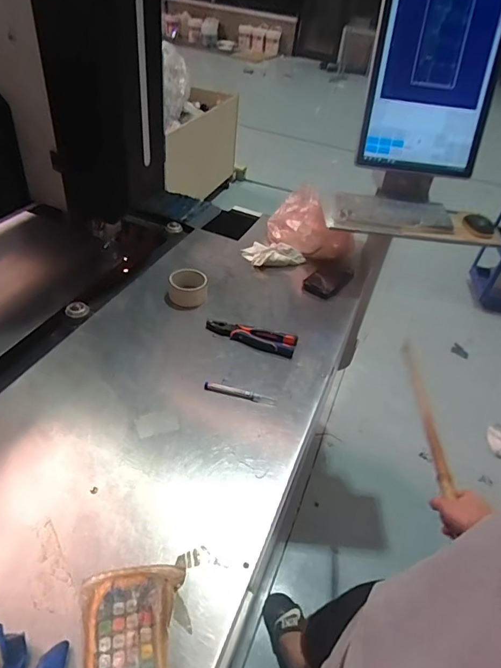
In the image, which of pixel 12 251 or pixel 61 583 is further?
pixel 12 251

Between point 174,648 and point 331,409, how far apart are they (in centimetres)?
134.6

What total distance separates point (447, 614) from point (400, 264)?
2003mm

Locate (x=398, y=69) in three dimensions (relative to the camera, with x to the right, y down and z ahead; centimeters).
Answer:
(30.5, -54.6, 88.8)

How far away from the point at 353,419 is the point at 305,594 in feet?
2.26

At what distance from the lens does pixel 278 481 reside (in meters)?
0.67

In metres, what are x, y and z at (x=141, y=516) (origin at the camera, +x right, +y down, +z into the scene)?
(-0.155, 0.259, 0.612)

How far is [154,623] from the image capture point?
0.50 meters

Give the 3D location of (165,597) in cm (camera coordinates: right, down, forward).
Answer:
(-10.4, 32.2, 52.5)

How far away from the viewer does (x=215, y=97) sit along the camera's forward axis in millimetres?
2486

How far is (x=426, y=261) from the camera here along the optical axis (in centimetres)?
210.5

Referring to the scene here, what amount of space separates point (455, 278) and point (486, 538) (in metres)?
2.08

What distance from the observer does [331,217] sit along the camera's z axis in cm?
99.6

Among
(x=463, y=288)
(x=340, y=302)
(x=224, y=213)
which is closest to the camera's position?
(x=340, y=302)

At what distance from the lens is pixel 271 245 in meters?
1.12

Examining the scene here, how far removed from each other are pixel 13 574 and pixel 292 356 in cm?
56.9

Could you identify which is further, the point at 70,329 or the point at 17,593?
the point at 70,329

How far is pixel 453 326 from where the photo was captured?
2.00 meters

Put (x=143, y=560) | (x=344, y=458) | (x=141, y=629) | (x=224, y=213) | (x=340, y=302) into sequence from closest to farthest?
(x=141, y=629) → (x=143, y=560) → (x=340, y=302) → (x=224, y=213) → (x=344, y=458)

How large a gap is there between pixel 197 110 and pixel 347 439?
6.557ft

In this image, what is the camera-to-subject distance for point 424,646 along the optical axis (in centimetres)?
32.3

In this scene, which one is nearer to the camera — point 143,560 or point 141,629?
point 141,629

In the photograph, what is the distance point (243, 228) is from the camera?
1273 mm
